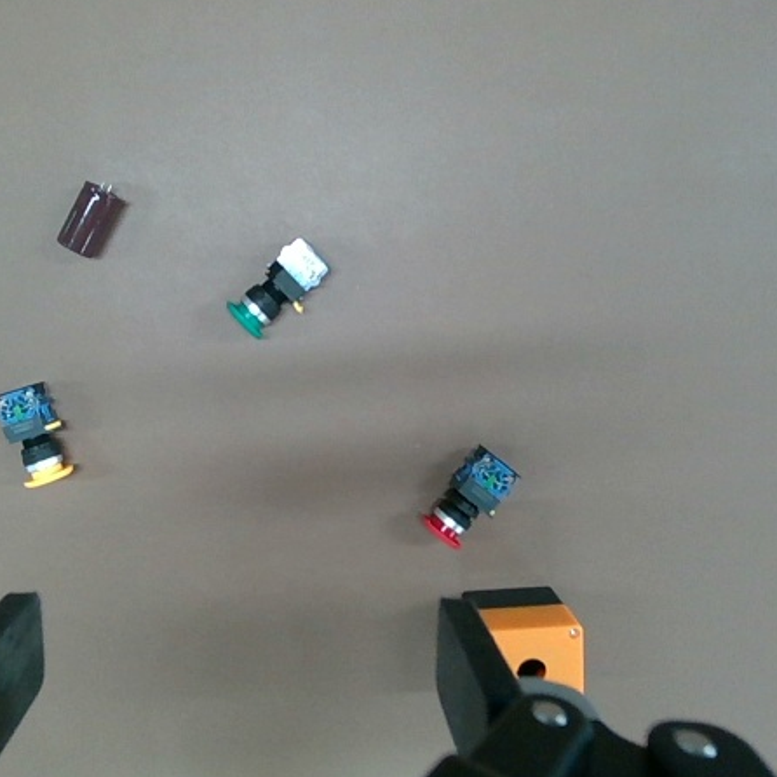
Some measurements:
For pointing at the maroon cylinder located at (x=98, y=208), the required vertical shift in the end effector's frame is up.
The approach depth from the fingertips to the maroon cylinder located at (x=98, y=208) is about 13.9 inches.
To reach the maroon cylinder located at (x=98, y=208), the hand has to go left.
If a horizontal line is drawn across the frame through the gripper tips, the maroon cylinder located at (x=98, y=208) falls above it.
